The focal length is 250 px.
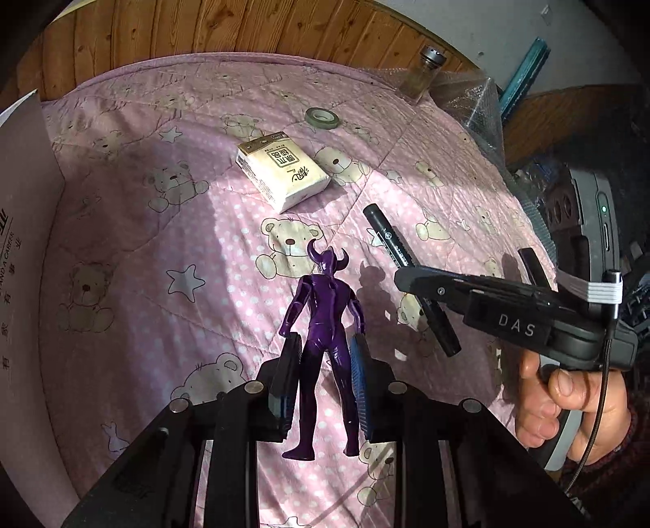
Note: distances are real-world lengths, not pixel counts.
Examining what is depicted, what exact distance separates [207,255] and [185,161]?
0.114 meters

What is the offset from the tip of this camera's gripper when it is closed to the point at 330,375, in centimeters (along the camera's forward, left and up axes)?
(3.0, -0.4, -3.4)

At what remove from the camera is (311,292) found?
0.131 m

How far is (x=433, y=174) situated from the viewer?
34.5cm

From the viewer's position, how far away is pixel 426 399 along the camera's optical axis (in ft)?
0.234

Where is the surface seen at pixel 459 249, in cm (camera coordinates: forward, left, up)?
(26.1, -15.7, 3.0)

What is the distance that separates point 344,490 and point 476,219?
392 millimetres

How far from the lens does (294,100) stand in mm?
320

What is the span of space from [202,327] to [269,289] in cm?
5.5

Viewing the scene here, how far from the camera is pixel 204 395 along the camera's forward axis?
127 millimetres

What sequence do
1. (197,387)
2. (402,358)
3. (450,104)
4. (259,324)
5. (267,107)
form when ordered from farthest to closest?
(450,104), (267,107), (402,358), (259,324), (197,387)

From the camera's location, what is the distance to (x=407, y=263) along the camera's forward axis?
17.9cm

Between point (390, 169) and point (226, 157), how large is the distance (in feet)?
0.673

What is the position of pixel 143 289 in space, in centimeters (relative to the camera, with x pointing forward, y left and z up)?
(14.0, 12.6, -1.0)

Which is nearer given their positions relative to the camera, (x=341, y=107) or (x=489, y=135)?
(x=341, y=107)

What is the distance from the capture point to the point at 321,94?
361mm

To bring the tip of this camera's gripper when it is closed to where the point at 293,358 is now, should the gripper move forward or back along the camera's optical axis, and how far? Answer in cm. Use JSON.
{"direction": "back", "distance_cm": 3.3}

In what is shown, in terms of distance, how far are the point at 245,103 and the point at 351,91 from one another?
269 millimetres

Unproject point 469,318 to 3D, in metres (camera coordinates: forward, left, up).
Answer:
(0.112, -0.074, -0.022)

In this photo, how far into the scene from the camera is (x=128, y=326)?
4.94 inches

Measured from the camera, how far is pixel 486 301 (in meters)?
0.107

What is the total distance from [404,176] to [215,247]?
257 millimetres

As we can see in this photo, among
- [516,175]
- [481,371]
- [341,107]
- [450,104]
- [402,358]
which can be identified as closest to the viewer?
[402,358]

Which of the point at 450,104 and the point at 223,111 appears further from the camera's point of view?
the point at 450,104

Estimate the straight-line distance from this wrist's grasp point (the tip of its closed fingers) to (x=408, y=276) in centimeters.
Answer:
8.0

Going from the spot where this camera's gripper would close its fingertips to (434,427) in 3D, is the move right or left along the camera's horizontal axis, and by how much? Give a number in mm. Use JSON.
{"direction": "right", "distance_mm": 31}

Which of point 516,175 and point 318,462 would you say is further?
point 516,175
